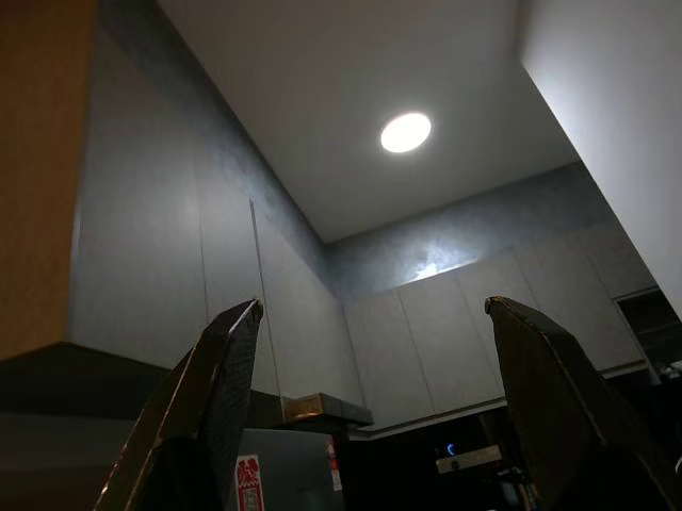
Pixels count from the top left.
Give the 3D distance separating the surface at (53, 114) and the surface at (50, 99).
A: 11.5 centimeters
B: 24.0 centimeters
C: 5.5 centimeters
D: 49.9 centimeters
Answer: C
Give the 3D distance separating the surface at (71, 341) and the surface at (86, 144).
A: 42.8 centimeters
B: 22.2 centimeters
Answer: A
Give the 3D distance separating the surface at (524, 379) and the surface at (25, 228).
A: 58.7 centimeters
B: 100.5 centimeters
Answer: B
